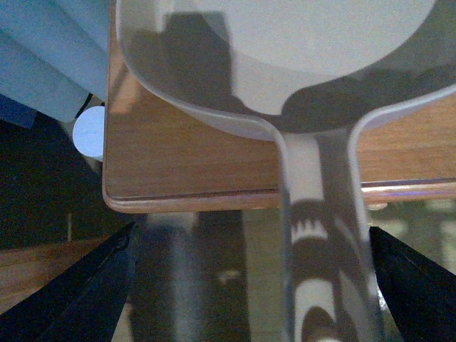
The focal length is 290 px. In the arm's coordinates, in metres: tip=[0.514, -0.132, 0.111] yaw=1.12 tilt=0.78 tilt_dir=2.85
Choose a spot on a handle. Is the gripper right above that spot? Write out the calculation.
Handle: pixel (325, 236)
Going straight down, the gripper lands at: (263, 244)
Error right in the image ≈ 0.025 m
Error up in the image ≈ 0.000 m
Image right, in the arm's axes = (cos(yaw), sin(yaw)) = (cos(1.12), sin(1.12)) = (0.436, 0.900)
Image up, in the arm's axes = (-sin(yaw), cos(yaw)) = (-0.900, 0.436)
Move = error right × image right + error up × image up = 0.025 × (0.436, 0.900) + 0.000 × (-0.900, 0.436) = (0.011, 0.023) m
New position = tip + move = (0.514, -0.132) + (0.011, 0.023) = (0.525, -0.109) m
Distance to move = √(0.011² + 0.023²) = 0.025 m
Lined up (within 0.02 m)? 0.025 ≥ 0.02, so no
